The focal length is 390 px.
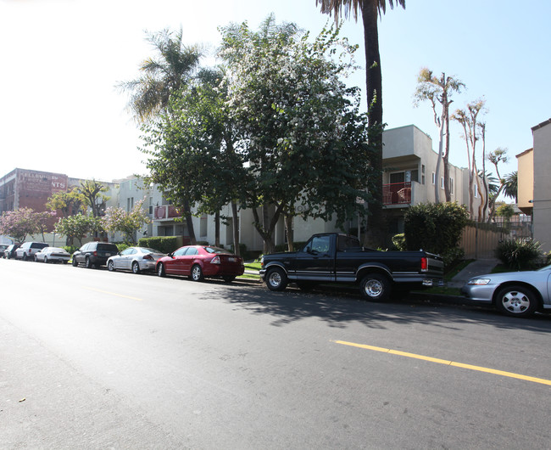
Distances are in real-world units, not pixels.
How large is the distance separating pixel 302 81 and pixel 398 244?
7.63 m

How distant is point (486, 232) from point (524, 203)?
5.05 meters

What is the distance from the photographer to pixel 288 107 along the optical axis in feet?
40.5

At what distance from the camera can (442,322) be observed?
24.4 ft

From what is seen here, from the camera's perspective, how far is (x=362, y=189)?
14.5 m

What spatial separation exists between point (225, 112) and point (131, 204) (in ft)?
99.9

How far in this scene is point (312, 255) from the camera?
11539 millimetres

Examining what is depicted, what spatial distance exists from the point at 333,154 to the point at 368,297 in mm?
4646

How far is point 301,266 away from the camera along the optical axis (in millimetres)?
11766

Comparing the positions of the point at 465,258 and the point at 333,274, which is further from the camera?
the point at 465,258

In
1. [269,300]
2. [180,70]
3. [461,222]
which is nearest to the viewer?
[269,300]

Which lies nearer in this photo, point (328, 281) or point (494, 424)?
point (494, 424)

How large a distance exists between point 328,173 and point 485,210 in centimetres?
2330

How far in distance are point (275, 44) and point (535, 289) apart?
10.8m

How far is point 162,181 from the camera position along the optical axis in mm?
15281

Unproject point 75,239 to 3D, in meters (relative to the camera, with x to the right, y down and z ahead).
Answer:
(-26.19, 1.94, 50.84)

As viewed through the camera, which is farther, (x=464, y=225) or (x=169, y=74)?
(x=169, y=74)

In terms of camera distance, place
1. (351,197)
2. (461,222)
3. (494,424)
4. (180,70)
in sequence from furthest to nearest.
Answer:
(180,70) → (461,222) → (351,197) → (494,424)

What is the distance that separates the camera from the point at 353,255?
10.6 meters

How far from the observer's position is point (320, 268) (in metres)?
11.3

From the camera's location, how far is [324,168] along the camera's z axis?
493 inches

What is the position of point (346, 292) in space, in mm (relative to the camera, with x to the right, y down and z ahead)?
(2202, 2096, 12109)

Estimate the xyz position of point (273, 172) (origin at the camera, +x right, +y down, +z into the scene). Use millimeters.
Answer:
(-66, -1634, 12203)
